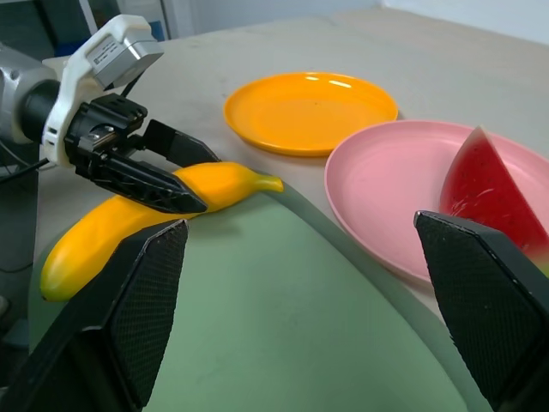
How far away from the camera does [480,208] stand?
234 mm

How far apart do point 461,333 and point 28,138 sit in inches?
11.64

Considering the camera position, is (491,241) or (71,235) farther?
(71,235)

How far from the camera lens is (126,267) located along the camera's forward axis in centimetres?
6.8

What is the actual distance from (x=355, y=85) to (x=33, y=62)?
0.347 meters

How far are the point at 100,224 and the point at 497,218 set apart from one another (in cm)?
26.2

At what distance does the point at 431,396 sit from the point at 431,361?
19mm

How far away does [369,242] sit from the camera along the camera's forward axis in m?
0.244

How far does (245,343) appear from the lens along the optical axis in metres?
0.198

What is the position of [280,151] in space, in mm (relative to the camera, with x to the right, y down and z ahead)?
(10, -54, 338)

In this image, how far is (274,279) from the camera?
0.230m

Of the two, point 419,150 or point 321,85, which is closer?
point 419,150

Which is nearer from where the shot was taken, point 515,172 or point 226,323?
point 226,323

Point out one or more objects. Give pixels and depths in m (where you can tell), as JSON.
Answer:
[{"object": "yellow-orange plate", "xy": [309, 112], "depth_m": 0.413}, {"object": "pink plate", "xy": [395, 184], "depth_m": 0.294}, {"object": "watermelon wedge", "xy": [494, 201]}]

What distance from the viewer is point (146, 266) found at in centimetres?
7.1

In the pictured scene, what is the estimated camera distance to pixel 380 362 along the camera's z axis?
0.603 ft

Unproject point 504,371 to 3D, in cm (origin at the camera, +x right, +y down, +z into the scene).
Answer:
(4.6, 3.2, 6.5)

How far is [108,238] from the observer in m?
0.220
